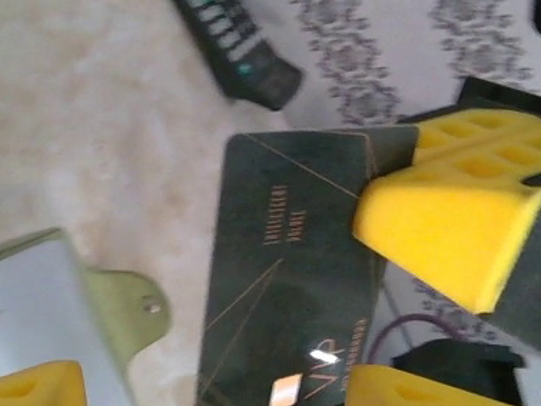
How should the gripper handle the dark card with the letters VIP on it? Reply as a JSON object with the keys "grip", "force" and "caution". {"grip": "pinch it by its flat faces near an edge", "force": "light", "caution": "avoid bending it or scratching the print"}
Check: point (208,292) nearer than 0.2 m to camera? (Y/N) Y
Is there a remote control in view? Yes, near the top.
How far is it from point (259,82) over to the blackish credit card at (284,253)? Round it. 0.38 m
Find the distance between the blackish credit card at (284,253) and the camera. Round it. 0.13 m
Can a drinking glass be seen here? No, there isn't one.
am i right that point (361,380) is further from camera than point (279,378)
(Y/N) N
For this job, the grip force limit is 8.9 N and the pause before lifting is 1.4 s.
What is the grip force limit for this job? 8.9 N
